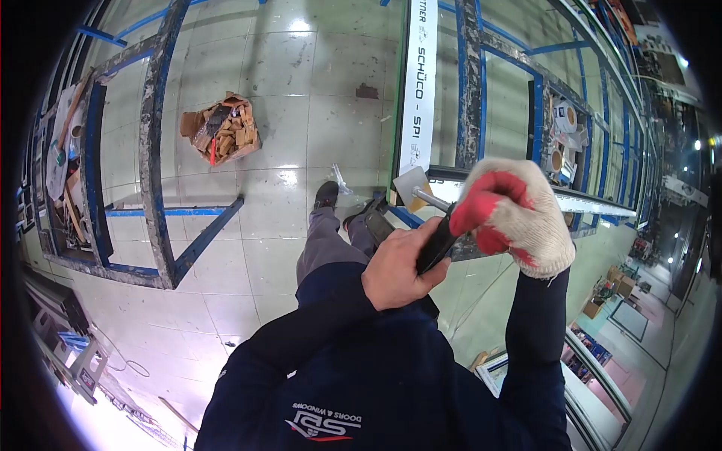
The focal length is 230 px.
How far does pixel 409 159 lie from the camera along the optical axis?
0.424m

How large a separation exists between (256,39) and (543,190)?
1463 mm

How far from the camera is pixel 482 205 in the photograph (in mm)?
132

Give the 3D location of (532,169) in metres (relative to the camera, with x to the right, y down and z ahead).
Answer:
(0.125, -0.044, 0.146)

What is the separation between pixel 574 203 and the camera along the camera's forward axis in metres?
0.638

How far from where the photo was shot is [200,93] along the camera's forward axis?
86.2cm

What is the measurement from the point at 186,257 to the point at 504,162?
2.476 feet

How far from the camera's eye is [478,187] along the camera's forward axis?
15.5 centimetres

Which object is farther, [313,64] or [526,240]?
[313,64]

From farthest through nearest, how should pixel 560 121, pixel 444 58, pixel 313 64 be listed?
pixel 444 58
pixel 313 64
pixel 560 121

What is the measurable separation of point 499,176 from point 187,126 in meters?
1.124

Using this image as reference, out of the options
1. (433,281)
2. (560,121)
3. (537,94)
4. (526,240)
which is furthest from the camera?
(560,121)

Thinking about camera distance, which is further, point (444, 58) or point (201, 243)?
point (444, 58)

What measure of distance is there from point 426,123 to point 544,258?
0.342m

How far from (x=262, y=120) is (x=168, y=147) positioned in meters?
0.626

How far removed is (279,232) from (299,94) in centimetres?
78.4

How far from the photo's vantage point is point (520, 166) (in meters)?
0.147

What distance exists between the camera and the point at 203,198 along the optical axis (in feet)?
3.444

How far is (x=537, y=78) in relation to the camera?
1.677 ft

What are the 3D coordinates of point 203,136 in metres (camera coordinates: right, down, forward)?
(-0.764, -0.403, 0.783)

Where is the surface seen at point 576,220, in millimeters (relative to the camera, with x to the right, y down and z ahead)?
(981, -25, 786)

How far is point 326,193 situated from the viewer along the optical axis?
1244 millimetres

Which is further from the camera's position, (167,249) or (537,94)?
(537,94)
